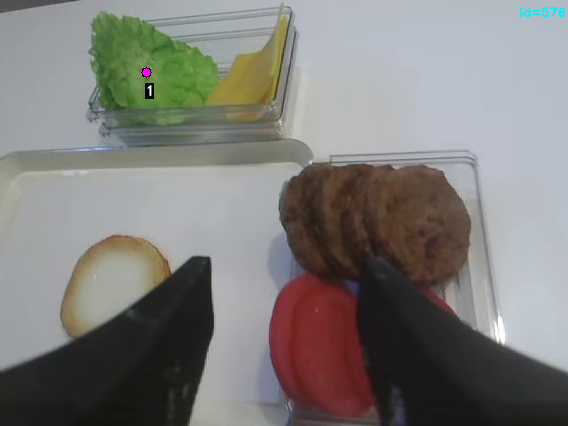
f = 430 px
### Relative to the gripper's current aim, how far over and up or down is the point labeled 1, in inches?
Shift it 6 in left and 1 in up.

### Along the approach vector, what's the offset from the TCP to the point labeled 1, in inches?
15 in or so.

